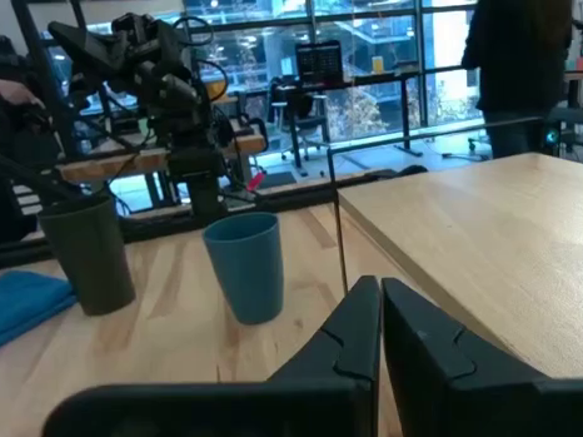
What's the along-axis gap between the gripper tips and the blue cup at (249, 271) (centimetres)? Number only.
26.1
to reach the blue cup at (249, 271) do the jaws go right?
nope
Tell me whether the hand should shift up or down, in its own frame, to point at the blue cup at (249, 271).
down
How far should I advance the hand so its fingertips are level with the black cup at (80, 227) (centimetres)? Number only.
31.3
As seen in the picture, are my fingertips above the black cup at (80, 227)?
nope
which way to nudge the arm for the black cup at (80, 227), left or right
left
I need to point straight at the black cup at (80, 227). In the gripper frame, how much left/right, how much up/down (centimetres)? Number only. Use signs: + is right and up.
[-30.1, -10.1]
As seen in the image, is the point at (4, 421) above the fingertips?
nope
